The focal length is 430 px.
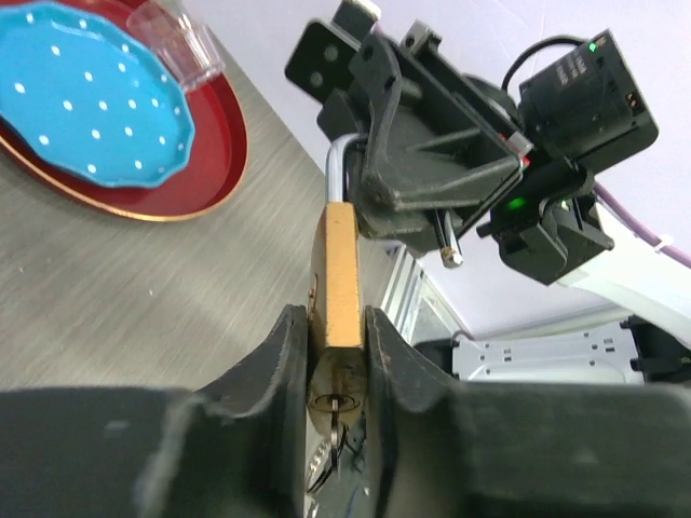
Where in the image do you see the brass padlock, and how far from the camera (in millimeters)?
[339, 275], 122 millimeters

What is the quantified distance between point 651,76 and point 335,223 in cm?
60.2

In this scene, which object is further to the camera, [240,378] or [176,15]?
[176,15]

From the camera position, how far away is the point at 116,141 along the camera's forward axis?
430 mm

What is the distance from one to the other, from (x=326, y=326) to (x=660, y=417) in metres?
0.085

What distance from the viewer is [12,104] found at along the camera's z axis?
0.366 meters

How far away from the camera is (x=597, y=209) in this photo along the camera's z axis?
1.030 feet

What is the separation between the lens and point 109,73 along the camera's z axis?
0.450m

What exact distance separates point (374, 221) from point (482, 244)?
676 millimetres

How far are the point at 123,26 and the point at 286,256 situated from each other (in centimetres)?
33.9

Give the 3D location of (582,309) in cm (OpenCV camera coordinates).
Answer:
(44.9, 9.1, 80.1)

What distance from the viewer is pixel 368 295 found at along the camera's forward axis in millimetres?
704

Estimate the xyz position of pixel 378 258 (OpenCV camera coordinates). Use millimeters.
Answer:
(57, -5, 764)

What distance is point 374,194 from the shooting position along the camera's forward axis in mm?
141

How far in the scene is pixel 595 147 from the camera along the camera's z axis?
249 millimetres

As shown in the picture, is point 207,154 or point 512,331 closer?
point 207,154

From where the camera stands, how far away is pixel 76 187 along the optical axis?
1.271ft
